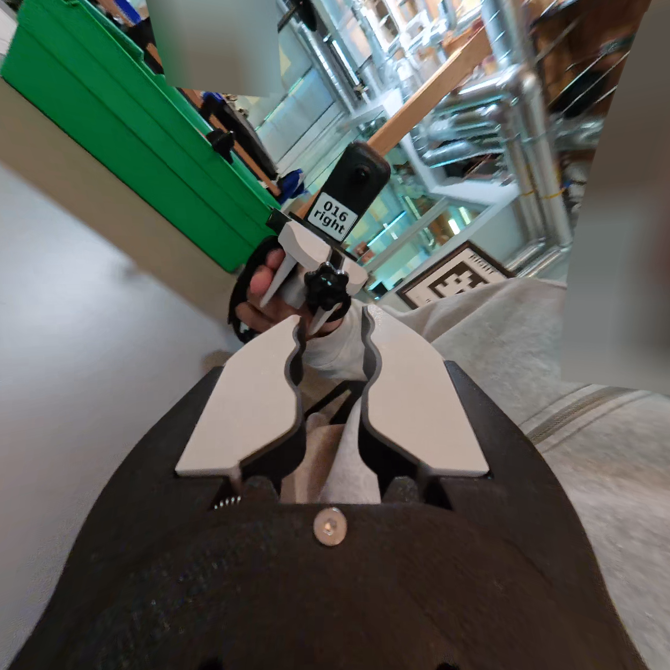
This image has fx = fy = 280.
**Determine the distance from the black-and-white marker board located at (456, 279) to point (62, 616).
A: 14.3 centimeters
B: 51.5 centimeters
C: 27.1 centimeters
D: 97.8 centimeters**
D

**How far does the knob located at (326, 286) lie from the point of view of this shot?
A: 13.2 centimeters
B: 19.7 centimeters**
A

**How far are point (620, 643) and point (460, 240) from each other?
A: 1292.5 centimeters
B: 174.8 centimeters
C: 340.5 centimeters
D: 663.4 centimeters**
C

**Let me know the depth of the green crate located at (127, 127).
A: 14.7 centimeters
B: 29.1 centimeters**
B

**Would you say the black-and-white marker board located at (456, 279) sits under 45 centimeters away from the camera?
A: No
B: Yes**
A

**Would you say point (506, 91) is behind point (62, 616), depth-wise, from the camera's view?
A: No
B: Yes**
B

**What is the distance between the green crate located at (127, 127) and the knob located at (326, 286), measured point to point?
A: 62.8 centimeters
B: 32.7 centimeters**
B

